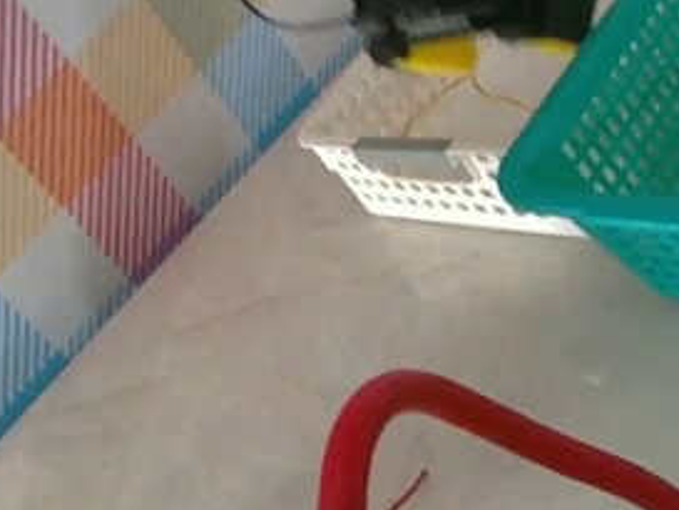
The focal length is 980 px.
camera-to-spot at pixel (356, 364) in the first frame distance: 59 cm
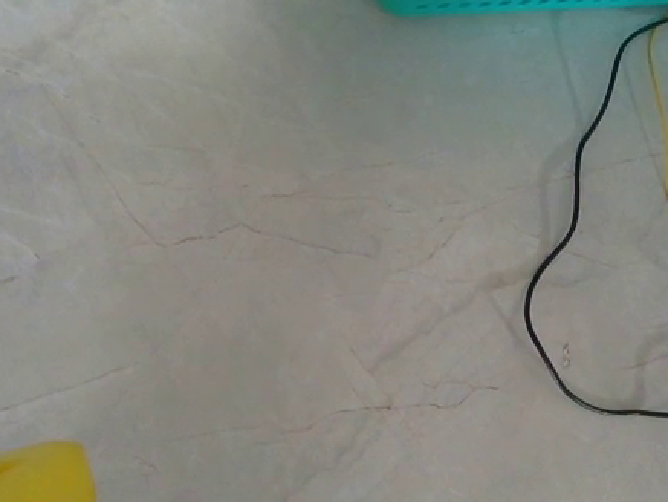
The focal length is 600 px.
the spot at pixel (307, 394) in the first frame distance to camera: 59 cm
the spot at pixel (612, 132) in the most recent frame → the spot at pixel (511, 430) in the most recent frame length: 16 cm
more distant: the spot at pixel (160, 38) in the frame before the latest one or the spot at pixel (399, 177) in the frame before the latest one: the spot at pixel (160, 38) in the frame before the latest one
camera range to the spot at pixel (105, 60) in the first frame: 82 cm
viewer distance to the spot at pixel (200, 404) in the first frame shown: 65 cm
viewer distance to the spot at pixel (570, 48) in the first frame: 50 cm
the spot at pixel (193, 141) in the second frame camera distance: 27 cm
